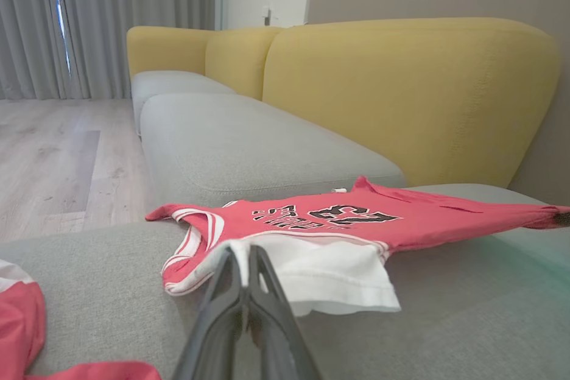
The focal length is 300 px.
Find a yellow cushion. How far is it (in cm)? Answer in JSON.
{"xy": [431, 87], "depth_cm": 69.3}
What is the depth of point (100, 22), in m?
2.76
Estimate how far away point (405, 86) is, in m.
0.76
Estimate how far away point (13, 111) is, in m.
2.40
